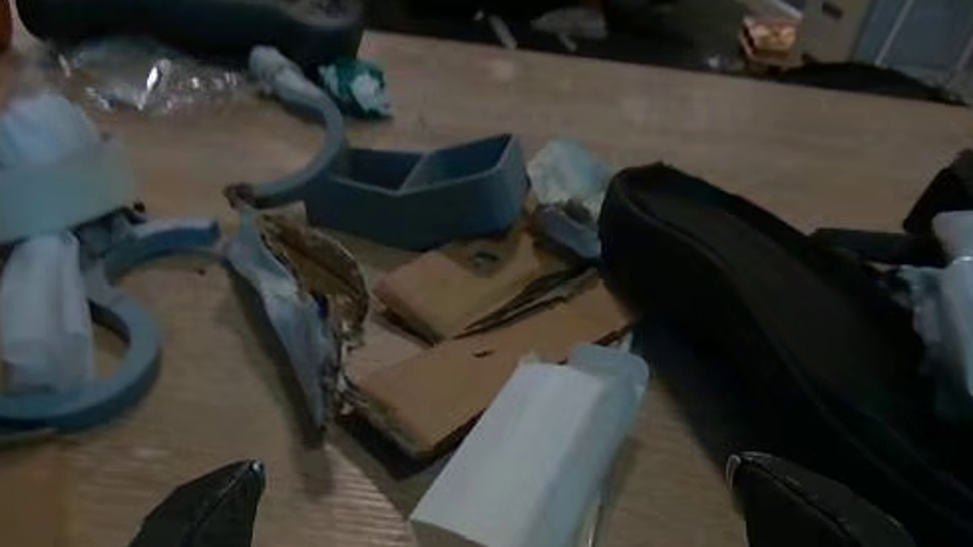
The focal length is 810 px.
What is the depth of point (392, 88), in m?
0.50
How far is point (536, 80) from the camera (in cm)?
52.2
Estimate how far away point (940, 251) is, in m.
0.30
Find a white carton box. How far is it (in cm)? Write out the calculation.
Location: (528, 456)
Endpoints: (443, 473), (573, 538)
Size in pixels = √((573 - 443)² + (538 - 473)²) = 145 px
Physical size ≈ 3.9 cm
Distance = focal length · physical size / size in pixels = 810 · 3.9 / 145 = 21.8 cm
